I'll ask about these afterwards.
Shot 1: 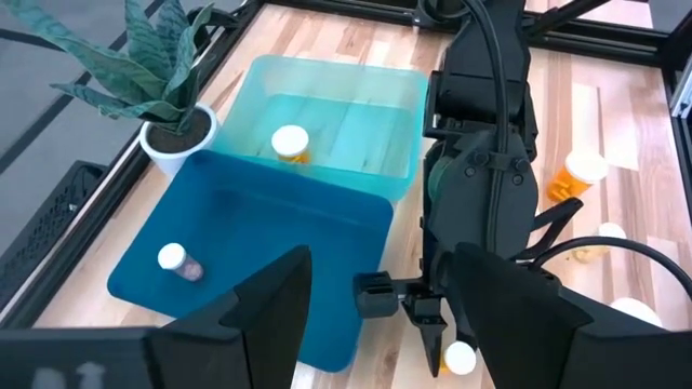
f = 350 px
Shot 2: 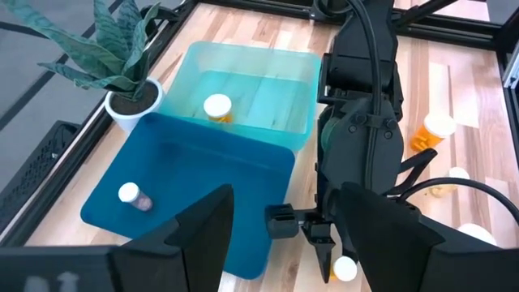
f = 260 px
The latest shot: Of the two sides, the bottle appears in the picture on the left.
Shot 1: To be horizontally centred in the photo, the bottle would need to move right.
